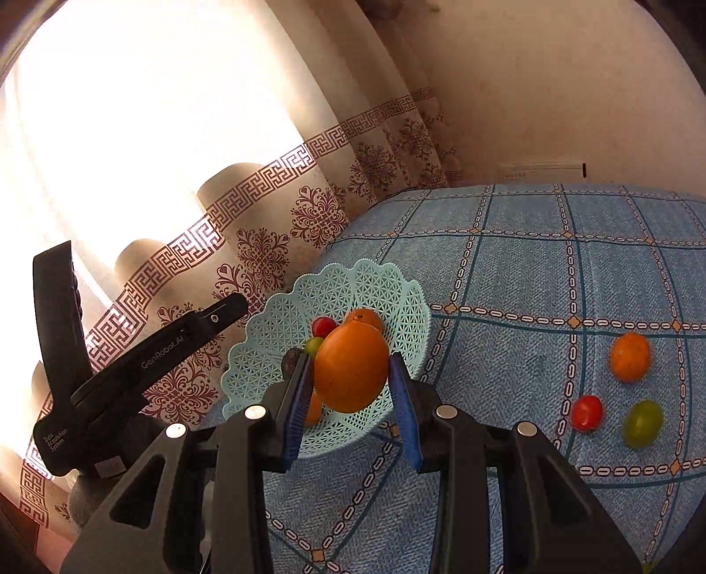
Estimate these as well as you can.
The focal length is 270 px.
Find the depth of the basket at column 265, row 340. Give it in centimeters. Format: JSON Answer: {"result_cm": 31.1}
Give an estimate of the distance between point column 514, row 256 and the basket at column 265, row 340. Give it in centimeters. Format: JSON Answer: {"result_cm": 30.8}
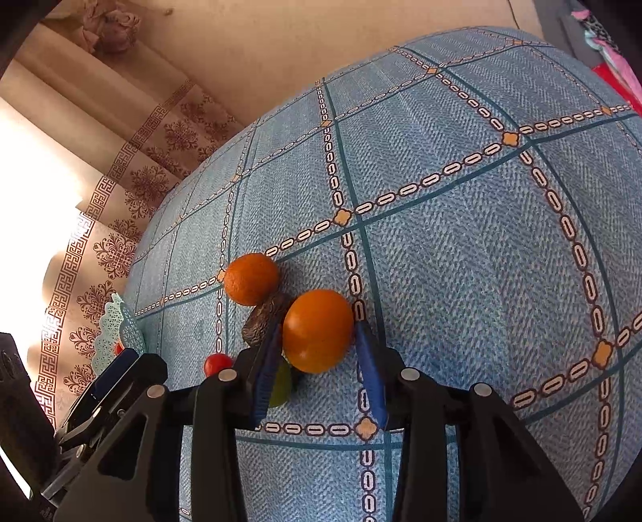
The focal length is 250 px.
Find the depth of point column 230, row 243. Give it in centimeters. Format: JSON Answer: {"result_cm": 23.0}
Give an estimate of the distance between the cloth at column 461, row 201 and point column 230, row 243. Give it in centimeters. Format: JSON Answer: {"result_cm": 20.0}
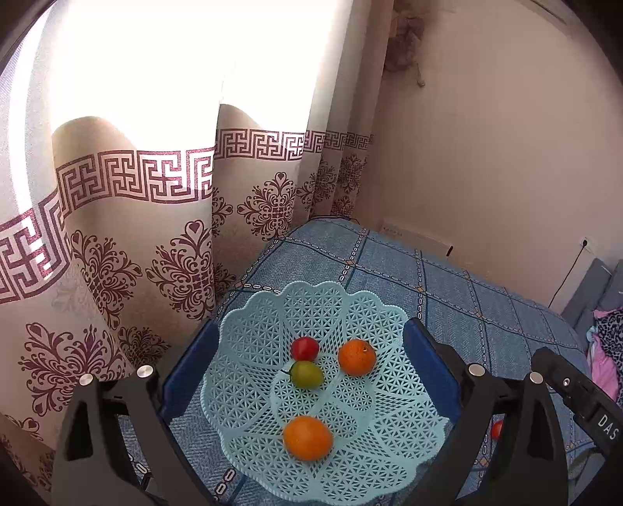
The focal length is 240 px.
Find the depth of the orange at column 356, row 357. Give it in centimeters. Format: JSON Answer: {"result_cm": 21.6}
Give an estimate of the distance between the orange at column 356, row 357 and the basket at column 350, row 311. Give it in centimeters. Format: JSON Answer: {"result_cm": 6.0}
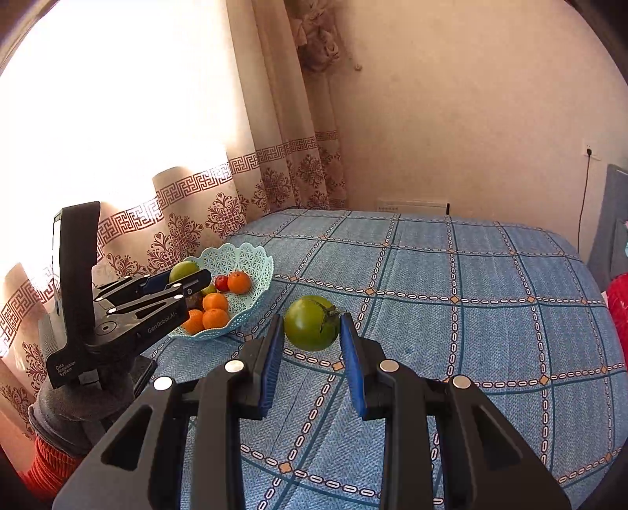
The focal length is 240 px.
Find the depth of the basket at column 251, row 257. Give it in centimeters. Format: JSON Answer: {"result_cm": 41.8}
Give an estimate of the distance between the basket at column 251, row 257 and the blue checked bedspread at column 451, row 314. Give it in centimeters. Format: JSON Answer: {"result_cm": 33.2}
